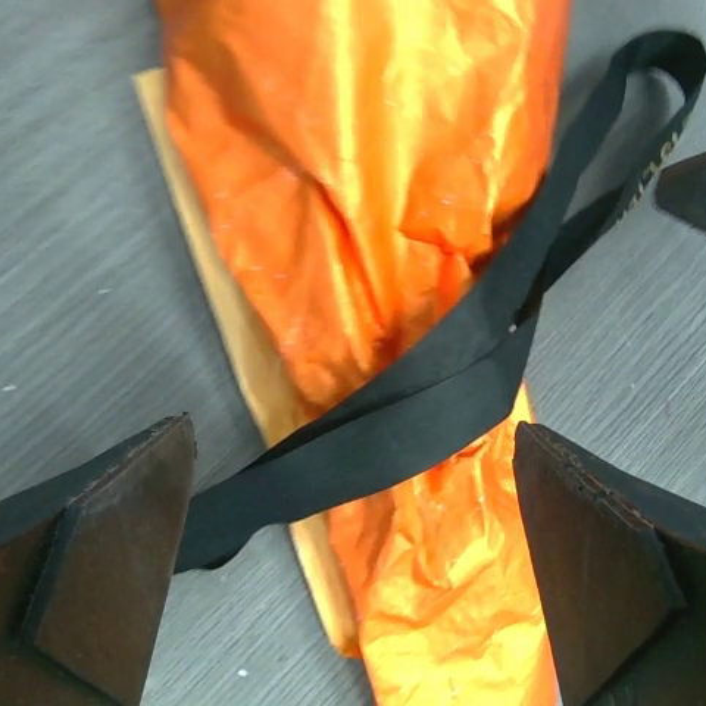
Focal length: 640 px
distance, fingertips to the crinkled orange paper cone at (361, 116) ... 9 cm.
